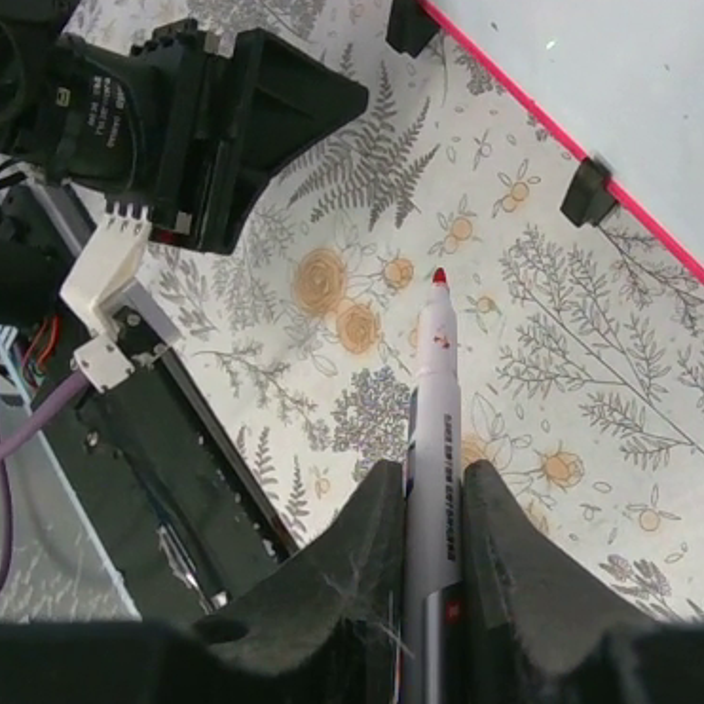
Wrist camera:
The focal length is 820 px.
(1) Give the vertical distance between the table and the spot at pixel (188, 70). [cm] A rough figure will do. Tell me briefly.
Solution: It's 13 cm up.
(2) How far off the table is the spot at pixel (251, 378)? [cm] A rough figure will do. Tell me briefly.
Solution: Its height is 0 cm.
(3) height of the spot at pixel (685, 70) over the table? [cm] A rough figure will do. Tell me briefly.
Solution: Its height is 8 cm.
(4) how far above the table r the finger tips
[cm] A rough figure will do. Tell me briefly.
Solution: I'd estimate 23 cm.
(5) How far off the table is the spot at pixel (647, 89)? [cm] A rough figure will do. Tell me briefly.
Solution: It's 7 cm up.
